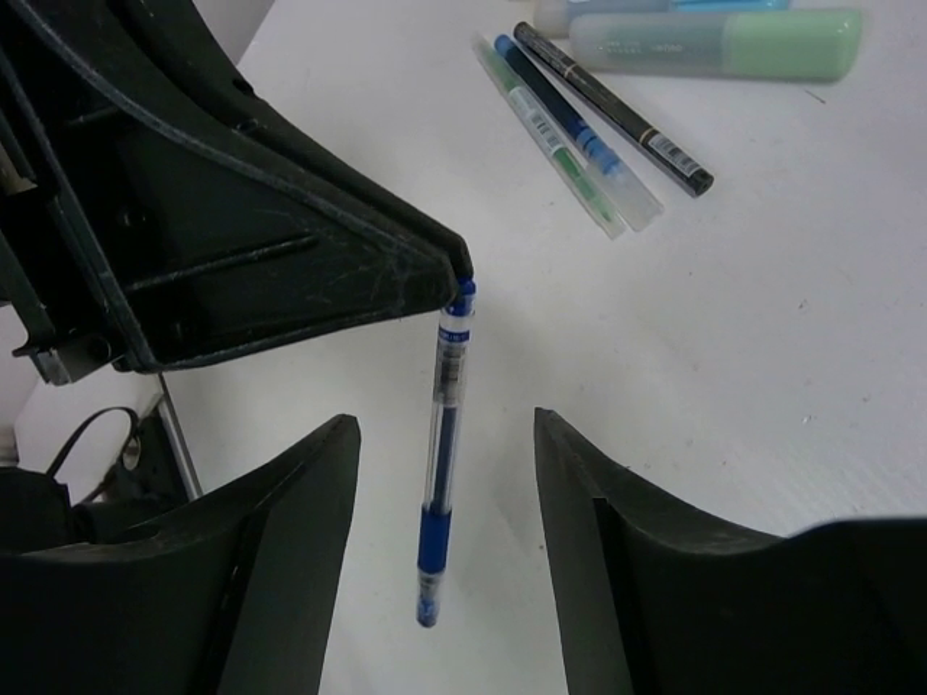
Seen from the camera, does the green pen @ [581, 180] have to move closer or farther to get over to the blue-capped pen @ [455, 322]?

closer

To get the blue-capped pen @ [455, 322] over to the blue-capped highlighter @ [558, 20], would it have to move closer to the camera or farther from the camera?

farther

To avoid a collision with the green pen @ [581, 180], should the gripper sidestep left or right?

left

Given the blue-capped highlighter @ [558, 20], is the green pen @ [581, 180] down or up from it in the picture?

down

